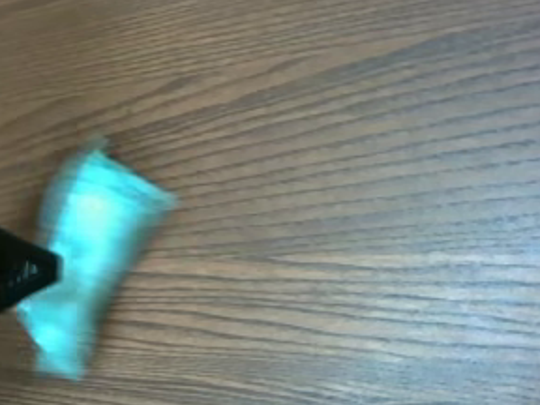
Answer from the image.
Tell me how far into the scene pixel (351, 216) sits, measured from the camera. 13.3 in
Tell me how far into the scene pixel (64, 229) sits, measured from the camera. 15.7 in
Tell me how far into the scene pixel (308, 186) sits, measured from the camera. 13.8 in
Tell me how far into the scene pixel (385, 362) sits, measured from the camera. 12.2 in
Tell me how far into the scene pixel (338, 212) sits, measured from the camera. 13.4 in
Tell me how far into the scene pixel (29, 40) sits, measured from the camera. 18.0 in
